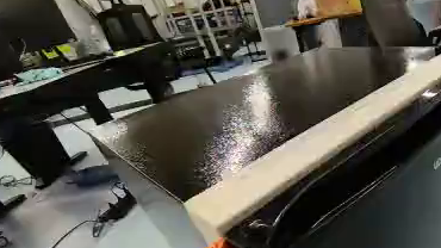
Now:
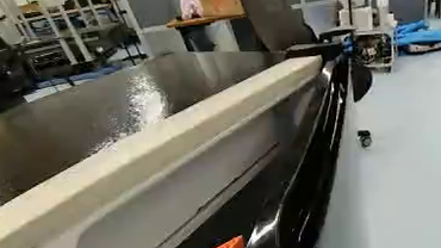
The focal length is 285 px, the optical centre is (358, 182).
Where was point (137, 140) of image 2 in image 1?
[326, 129]
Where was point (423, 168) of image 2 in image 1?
out of view
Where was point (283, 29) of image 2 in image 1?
[395, 26]
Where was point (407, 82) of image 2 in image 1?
out of view
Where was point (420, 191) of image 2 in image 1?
out of view
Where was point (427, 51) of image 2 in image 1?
out of view
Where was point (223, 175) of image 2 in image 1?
hidden
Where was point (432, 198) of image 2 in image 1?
out of view
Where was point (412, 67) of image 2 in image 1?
out of view
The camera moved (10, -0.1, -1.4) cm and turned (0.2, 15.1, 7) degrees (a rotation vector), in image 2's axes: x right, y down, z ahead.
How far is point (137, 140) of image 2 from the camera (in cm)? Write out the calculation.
Same point in image 1: (326, 129)
Lens distortion: small
Without the rotation = (326, 129) rotated by (-0.2, -15.1, -7) degrees = (239, 136)
Parallax in x = 239 - 137 = 102 px
Pixels from centre = 239 - 358 = -119 px
Depth = (focal length * move right - pixels from centre * move ahead) / parallax = (285 * 10 - (-119) * (-1.4)) / 102 = (2850 - 166.6) / 102 = 2683.4 / 102 = 26.3 cm
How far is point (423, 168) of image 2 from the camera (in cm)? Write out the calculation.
Same point in image 1: out of view, so can't triangulate
Estimated depth ≈ 157.4 cm
